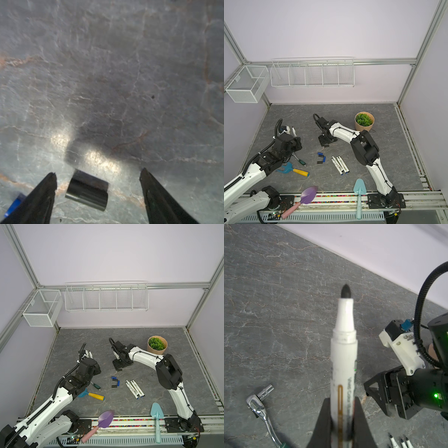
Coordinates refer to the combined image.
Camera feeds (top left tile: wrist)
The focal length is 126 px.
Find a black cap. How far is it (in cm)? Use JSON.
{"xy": [87, 191], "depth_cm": 10.9}
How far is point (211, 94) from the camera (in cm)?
8.5
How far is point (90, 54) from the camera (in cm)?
8.8
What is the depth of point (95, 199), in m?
0.109
